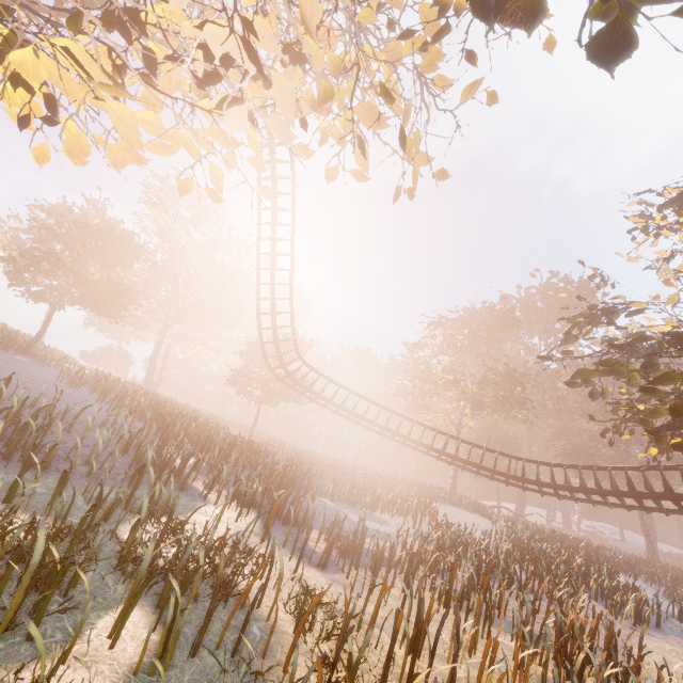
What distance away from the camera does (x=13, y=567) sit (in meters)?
3.82

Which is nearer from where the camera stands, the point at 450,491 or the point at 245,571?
the point at 245,571

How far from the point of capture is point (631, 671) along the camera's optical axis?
6.60 meters

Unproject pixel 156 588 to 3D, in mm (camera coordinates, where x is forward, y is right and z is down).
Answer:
(5324, -2887, 3852)

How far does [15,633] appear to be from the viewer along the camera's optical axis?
3.74m

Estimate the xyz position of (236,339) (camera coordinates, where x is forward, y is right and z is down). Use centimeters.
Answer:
(5419, -1668, -25)

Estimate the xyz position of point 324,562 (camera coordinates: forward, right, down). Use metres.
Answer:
(8.20, -0.40, 5.31)

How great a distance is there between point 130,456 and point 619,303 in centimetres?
2005

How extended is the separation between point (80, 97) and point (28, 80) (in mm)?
452

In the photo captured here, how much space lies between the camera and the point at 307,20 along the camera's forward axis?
2736 mm

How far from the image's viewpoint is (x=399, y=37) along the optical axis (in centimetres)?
398

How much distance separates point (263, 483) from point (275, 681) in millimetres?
10619

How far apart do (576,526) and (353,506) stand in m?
84.1

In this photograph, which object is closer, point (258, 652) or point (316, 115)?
point (258, 652)

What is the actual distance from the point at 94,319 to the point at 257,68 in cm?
7628

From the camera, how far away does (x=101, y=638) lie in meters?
4.10

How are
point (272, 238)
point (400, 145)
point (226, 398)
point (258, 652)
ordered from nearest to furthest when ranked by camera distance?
point (400, 145) → point (258, 652) → point (272, 238) → point (226, 398)

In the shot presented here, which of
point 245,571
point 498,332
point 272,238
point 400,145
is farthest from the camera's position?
point 498,332

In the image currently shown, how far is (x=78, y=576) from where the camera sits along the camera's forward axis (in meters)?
4.70

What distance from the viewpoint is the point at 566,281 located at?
5388cm

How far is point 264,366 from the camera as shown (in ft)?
114

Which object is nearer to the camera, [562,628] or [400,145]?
[400,145]

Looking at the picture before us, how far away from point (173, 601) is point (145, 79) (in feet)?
22.8
